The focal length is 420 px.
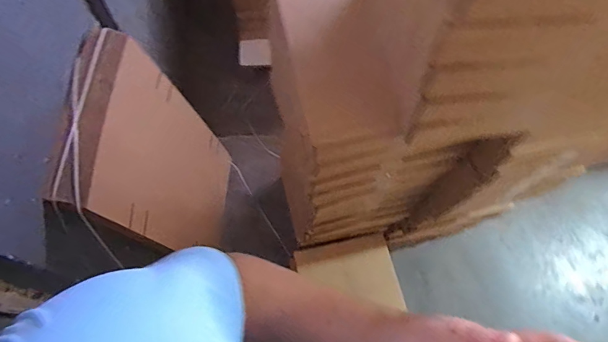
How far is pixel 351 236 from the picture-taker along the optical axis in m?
1.361

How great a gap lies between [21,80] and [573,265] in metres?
1.862

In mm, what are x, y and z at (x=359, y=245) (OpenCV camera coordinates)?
(182, 245, 1366)

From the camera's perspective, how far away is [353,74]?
735 mm

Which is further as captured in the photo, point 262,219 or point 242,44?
point 242,44

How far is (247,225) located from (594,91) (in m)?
1.426

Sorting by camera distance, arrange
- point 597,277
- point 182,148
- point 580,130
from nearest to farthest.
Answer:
1. point 580,130
2. point 182,148
3. point 597,277

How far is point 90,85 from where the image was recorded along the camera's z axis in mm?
978

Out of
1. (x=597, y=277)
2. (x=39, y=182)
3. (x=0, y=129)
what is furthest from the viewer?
(x=597, y=277)

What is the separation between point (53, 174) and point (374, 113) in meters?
0.656

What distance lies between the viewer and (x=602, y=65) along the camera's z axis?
422mm

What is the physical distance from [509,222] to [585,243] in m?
0.349

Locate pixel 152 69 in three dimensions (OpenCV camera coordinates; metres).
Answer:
(-0.417, -0.278, 1.143)

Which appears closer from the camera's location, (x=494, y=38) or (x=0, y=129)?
(x=494, y=38)

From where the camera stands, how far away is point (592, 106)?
21.34 inches

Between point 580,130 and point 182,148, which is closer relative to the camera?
point 580,130

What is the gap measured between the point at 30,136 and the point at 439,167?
806 millimetres

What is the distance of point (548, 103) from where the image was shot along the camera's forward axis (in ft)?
1.693

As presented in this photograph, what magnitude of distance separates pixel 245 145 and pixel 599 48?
1594 mm

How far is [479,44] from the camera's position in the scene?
0.367 metres

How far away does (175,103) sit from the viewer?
1.299 metres

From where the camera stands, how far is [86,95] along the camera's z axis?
3.144ft

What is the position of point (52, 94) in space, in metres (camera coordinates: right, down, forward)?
(-0.574, -0.175, 0.951)
